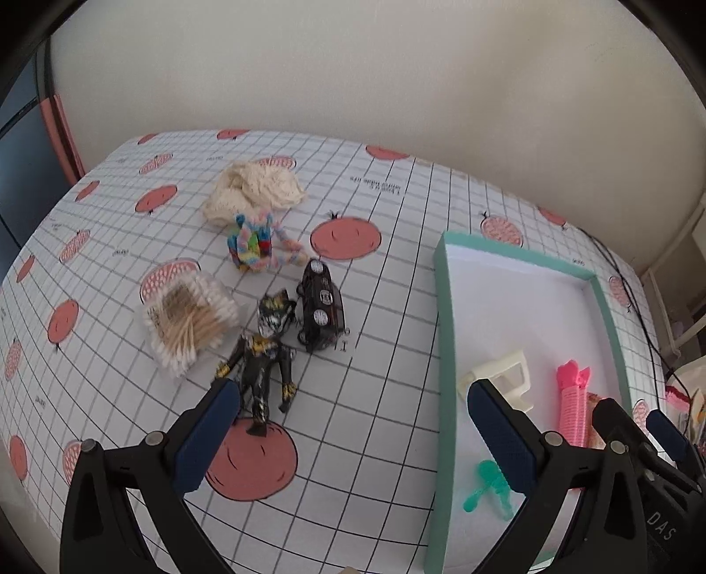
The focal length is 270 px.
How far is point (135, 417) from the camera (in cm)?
15.2
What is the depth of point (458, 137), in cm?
35.4
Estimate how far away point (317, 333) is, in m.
0.18
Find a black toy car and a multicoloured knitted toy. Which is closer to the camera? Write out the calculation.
Black toy car: pixel (324, 323), depth ≈ 17.5 cm
Multicoloured knitted toy: pixel (251, 239), depth ≈ 20.3 cm
Compare the depths: 17.5 < 20.3
Closer: black toy car
